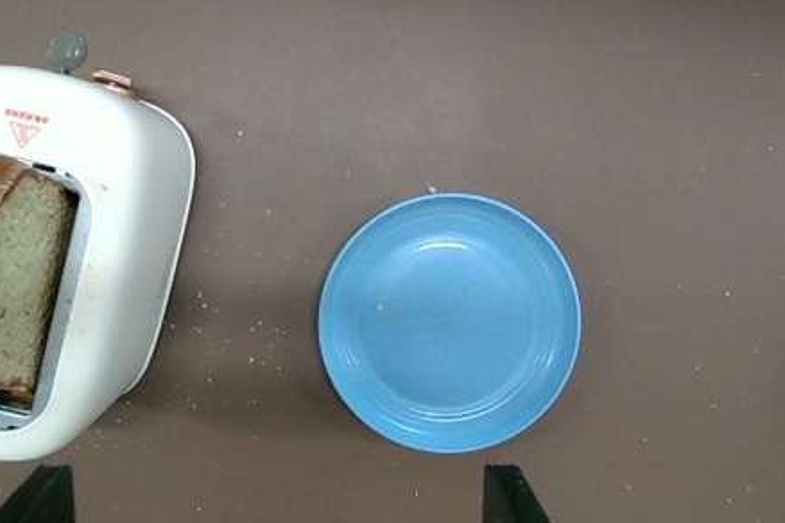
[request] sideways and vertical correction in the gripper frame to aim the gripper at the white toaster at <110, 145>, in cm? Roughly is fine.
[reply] left by 11 cm, up by 8 cm
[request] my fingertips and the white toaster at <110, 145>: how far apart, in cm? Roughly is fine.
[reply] 26 cm
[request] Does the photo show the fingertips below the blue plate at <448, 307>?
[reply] yes
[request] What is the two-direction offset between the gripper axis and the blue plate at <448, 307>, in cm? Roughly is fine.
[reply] right by 11 cm, down by 4 cm
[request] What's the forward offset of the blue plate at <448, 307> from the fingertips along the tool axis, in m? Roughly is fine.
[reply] 0.38 m
